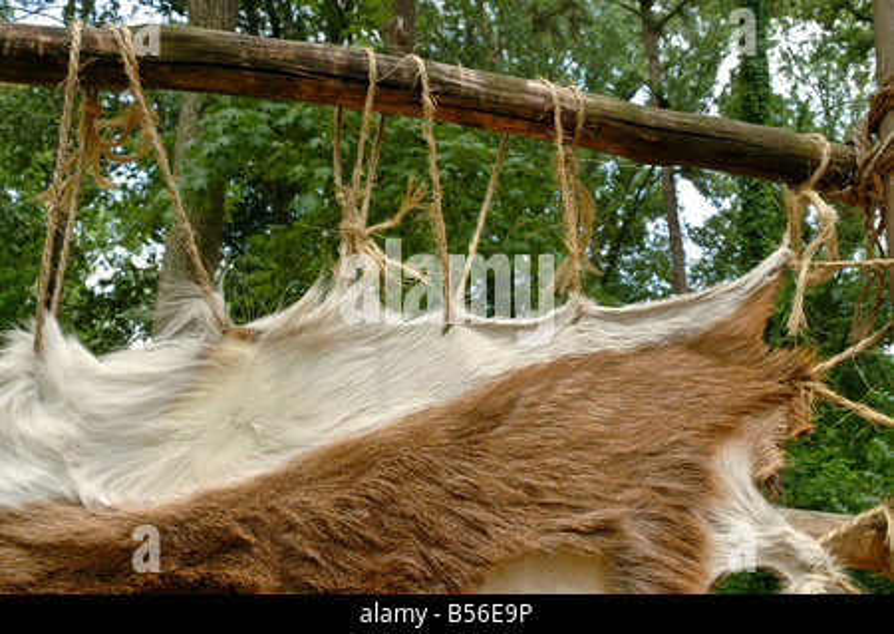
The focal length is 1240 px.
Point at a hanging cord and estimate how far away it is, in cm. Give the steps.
Pixel: (58, 187)
Opposite edges: (38, 350), (78, 20)
Span in the image = √((78 − 38)² + (350 − 20)²) = 332 px
Actual span ≈ 42.0 cm
Depth = focal length × actual span ÷ span in the image = 1240 × 42.0 ÷ 332 = 156.9 cm
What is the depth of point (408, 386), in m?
1.610
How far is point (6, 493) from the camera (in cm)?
146.2
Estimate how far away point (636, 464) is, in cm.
158.8
